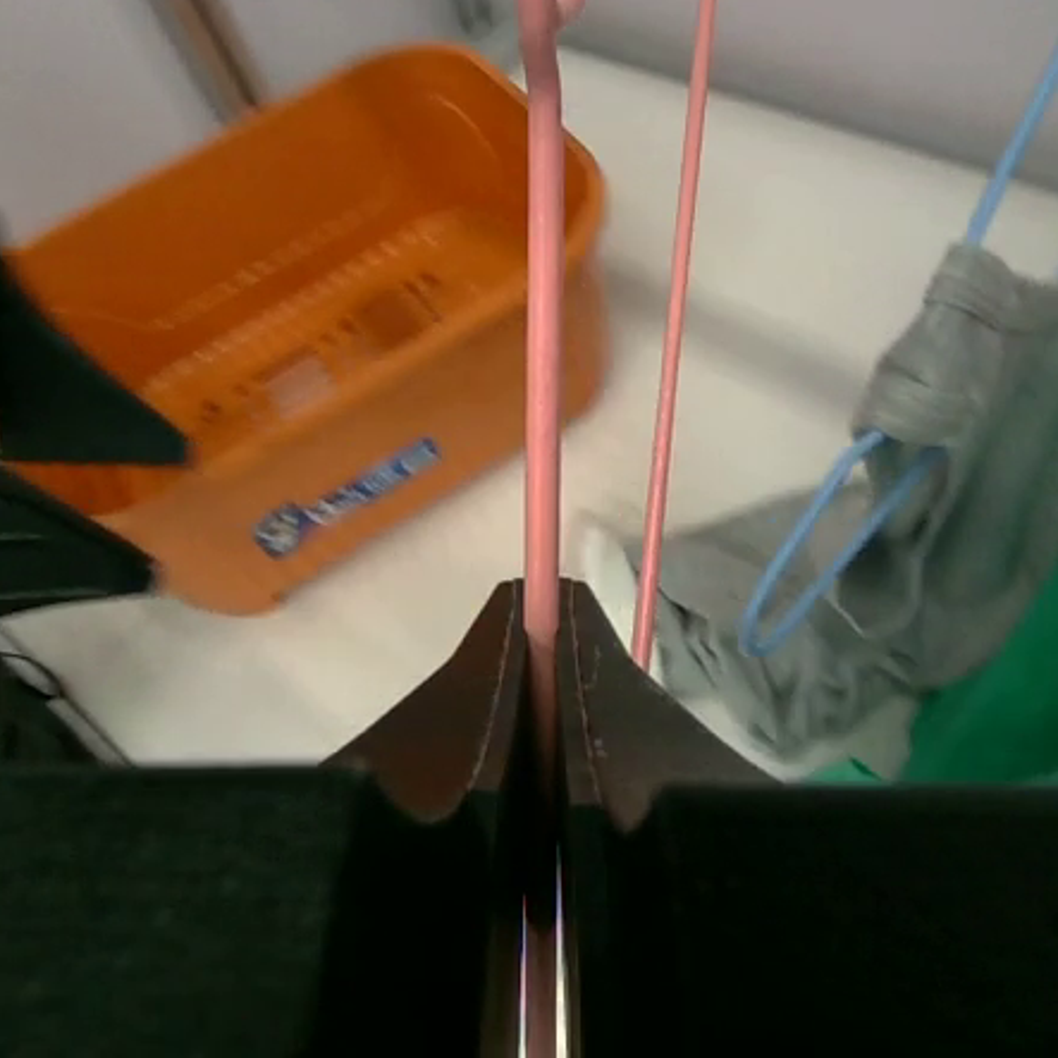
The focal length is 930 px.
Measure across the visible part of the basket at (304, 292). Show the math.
True span: about 29.5 cm
Edge pixels: (194, 153), (400, 519)
Span in the image = sqrt((400 - 194)^2 + (519 - 153)^2) = 420 px
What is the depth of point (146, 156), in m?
0.77
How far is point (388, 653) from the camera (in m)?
0.59
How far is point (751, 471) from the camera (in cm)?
61.3
